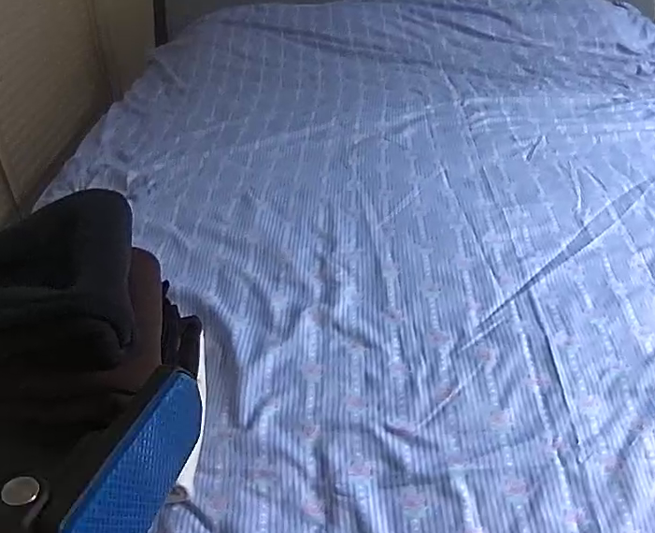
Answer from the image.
Input: From where this photo was taken, how far away is the surface at [57, 446]?
Output: 51.2cm
Input: Estimate how far from the lens the surface at [269, 332] is.
Output: 72.0cm
Input: Which has the larger distance to the camera, the surface at [521, 100] or the whole bed @ [446, 321]?
Output: The surface at [521, 100]
